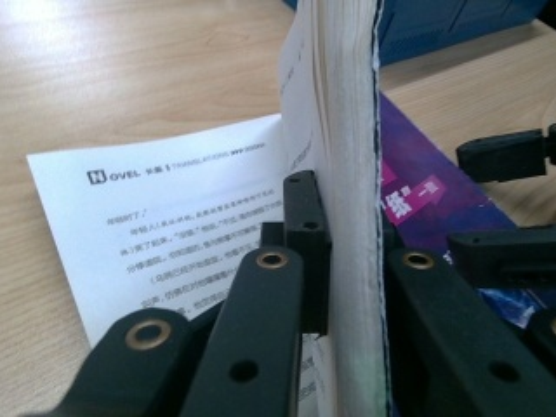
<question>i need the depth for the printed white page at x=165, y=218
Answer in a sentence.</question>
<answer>The depth of the printed white page at x=165, y=218 is 15.6 cm.</answer>
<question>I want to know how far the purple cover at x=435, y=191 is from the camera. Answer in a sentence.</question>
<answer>Along the camera's viewing axis, the purple cover at x=435, y=191 is 18.1 cm out.</answer>
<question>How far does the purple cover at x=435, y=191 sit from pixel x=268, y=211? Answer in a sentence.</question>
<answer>Going straight from pixel x=268, y=211 to the purple cover at x=435, y=191 covers 8.3 cm.</answer>
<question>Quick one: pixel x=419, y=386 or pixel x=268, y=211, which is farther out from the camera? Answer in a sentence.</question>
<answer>For pixel x=268, y=211 versus pixel x=419, y=386, the deeper object is pixel x=268, y=211.</answer>
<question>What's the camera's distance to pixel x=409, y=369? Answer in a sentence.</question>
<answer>The distance from the camera to pixel x=409, y=369 is 6.6 cm.</answer>
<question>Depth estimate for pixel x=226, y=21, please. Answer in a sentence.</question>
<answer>The depth of pixel x=226, y=21 is 25.7 cm.</answer>
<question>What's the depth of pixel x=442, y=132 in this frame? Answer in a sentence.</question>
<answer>In this image, the depth of pixel x=442, y=132 is roughly 22.7 cm.</answer>
